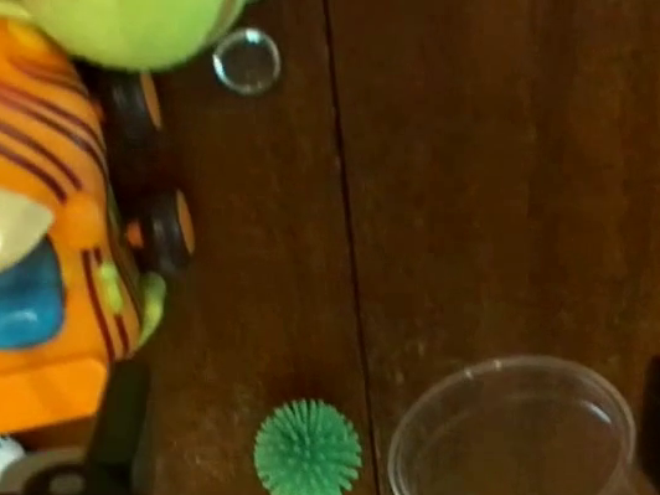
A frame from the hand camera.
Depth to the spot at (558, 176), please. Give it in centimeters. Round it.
31 centimeters
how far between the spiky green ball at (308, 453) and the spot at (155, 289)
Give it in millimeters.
85 millimeters
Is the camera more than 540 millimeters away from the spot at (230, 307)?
no
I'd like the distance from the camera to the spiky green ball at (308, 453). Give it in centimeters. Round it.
33 centimeters
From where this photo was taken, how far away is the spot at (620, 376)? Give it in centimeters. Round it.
35 centimeters
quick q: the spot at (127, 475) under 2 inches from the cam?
no
